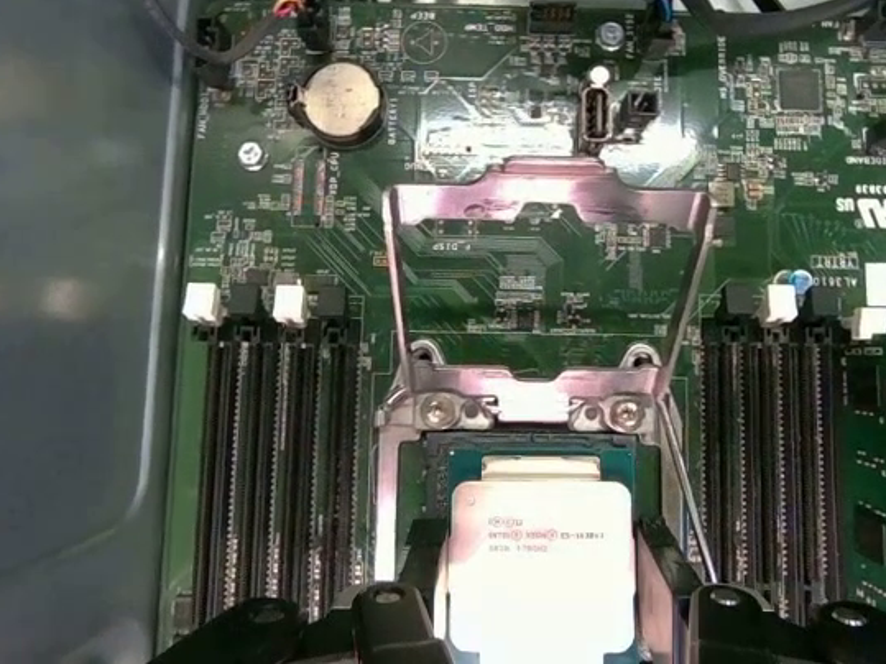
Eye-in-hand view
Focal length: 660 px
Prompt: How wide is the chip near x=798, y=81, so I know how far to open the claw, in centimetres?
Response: Around 1.2 cm

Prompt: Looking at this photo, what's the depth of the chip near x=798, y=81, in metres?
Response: Around 0.177 m

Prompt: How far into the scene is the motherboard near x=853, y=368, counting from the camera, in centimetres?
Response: Around 15.5 cm

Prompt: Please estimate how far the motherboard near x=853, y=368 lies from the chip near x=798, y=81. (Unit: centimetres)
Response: Around 7.9 cm

